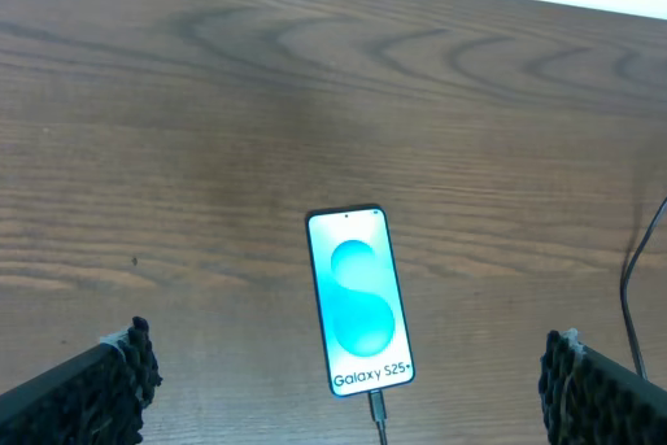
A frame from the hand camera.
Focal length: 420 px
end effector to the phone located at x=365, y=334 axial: 21 centimetres
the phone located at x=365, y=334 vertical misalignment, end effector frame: 18 centimetres down
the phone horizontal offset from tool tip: 1 centimetre right
